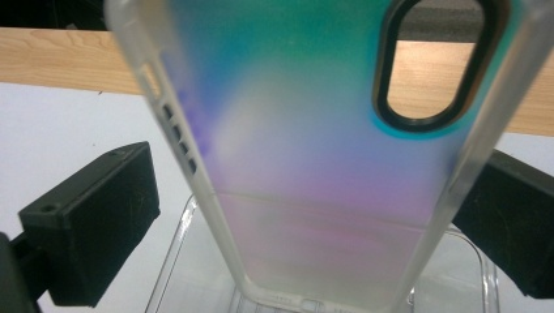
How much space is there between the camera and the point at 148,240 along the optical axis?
178 millimetres

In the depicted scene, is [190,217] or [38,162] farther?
[38,162]

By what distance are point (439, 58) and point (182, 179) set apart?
22.6cm

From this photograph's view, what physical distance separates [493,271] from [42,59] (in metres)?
0.456

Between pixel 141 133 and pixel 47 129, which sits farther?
pixel 47 129

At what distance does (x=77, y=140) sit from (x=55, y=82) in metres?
0.124

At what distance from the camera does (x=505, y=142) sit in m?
0.169

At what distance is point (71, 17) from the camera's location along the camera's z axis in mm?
1269

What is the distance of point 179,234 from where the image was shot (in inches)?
6.94

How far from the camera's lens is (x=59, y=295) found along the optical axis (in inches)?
2.43

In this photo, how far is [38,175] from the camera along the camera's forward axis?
220 mm

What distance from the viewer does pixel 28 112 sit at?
0.257 metres

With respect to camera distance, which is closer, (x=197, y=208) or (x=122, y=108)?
(x=197, y=208)

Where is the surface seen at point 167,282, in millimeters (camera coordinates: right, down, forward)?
(-63, 73, 164)

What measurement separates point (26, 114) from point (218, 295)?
0.814 feet

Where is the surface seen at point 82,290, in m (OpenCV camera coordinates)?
(-0.042, 0.029, 0.061)

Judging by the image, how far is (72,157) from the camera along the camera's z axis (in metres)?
0.223
